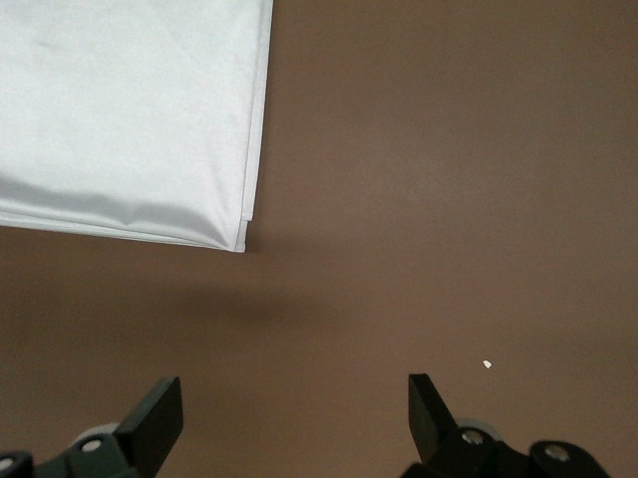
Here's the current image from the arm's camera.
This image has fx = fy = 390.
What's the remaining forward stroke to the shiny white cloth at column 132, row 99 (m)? 0.305 metres or so.
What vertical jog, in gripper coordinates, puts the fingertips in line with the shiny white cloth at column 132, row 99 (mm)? It's 190 millimetres up.
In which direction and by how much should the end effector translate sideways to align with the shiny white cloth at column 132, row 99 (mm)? My estimate is 205 millimetres left.
